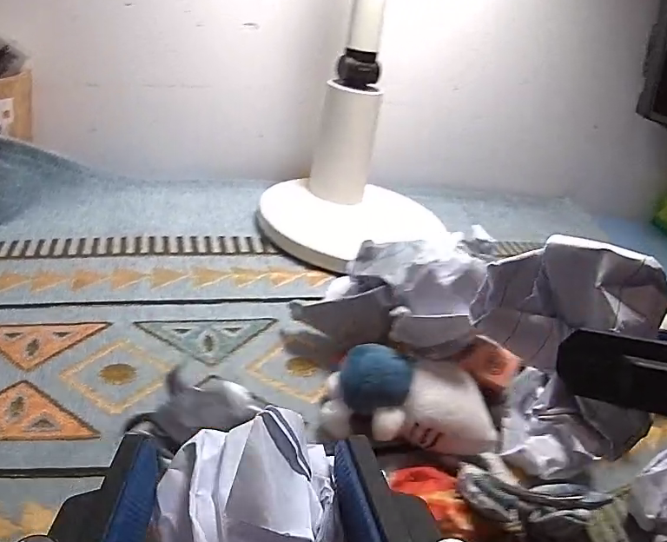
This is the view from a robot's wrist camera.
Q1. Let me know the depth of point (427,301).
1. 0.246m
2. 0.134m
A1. 1

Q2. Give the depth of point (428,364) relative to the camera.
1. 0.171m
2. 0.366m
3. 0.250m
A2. 3

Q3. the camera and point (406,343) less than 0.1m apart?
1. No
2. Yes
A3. 1

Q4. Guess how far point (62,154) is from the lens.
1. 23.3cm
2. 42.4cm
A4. 2

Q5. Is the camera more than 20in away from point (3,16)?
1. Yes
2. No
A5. 2

